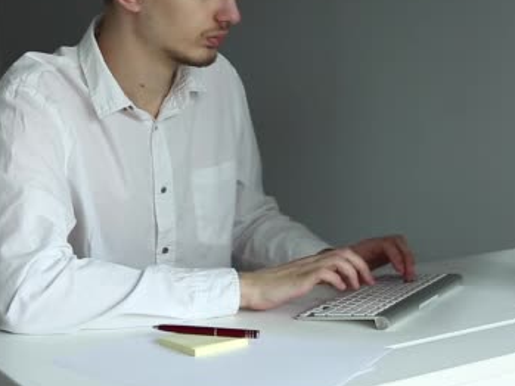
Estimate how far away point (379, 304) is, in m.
1.26
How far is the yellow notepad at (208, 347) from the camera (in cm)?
109.2
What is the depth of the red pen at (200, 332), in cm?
113.8
